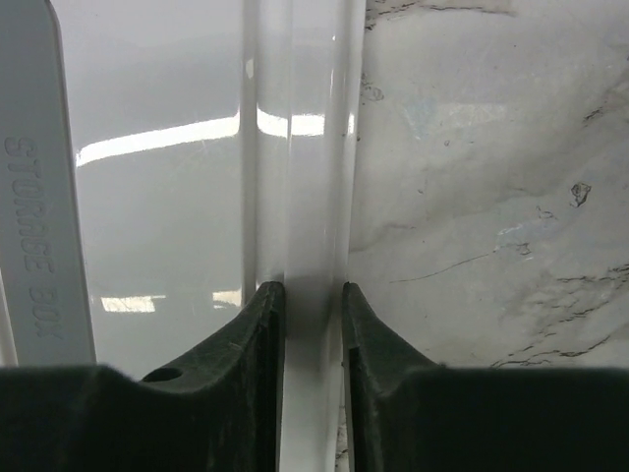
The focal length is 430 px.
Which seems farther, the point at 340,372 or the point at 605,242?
the point at 340,372

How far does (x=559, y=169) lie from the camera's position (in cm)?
13.6

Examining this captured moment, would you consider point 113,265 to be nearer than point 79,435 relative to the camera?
No

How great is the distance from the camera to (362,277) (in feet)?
0.51

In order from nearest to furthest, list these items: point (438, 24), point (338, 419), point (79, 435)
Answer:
point (79, 435) → point (438, 24) → point (338, 419)

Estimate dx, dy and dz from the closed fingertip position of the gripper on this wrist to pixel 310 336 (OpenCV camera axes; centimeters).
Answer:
(-0.2, 1.8, 1.3)

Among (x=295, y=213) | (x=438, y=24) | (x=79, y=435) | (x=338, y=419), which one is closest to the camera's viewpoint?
(x=79, y=435)

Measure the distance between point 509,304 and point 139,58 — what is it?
152 mm

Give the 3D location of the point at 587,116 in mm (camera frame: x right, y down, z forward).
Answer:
(86, -38, 131)

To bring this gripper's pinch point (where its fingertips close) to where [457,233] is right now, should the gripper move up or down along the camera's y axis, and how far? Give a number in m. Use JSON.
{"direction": "up", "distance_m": 0.021}

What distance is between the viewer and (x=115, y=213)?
0.16 m

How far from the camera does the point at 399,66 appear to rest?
13.4 centimetres

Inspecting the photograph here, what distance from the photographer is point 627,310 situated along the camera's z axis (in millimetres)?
145

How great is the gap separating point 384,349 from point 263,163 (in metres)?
0.08

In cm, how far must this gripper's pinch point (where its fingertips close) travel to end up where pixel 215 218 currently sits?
4.4

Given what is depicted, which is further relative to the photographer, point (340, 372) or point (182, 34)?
point (340, 372)

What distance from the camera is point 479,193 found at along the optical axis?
0.14 m

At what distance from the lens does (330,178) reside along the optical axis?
0.15 m

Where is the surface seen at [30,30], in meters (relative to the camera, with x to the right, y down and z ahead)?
(-0.092, -0.067, 0.141)

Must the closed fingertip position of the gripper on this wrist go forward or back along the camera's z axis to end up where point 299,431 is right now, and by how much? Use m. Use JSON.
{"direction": "forward", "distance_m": 0.026}

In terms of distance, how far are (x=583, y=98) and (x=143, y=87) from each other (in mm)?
142

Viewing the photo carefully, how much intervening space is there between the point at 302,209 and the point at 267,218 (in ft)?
0.04

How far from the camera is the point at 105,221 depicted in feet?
0.52

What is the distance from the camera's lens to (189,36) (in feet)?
0.45

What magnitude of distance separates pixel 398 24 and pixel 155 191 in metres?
0.10

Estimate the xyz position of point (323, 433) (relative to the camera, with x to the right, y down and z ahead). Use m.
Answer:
(0.004, 0.081, 0.174)

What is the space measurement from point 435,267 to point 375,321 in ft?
0.18
